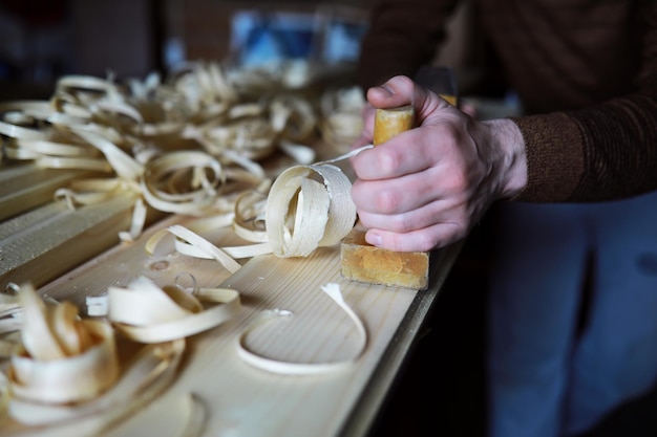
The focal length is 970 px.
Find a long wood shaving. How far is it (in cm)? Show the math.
Pixel: (301, 366)
Endpoints: (239, 356), (364, 327)
Apparent size = √((364 - 239)² + (356 - 327)²) = 128 px
True size ≈ 9.0 cm
Depth = focal length × true size / apparent size = 970 × 9.0 / 128 = 68.2 cm
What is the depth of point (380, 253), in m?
0.782
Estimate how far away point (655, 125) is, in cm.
88.7
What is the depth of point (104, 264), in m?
0.858
